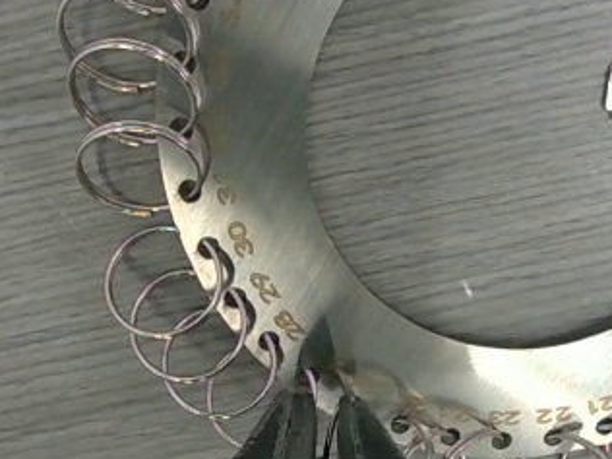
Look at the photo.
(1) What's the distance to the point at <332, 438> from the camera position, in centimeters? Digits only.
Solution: 16
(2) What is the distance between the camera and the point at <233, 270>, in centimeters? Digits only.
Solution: 15
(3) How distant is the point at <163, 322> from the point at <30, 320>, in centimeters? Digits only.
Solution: 3
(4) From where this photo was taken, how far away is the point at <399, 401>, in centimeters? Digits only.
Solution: 16
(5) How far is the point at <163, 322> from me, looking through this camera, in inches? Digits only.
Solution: 6
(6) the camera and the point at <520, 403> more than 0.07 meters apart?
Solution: yes
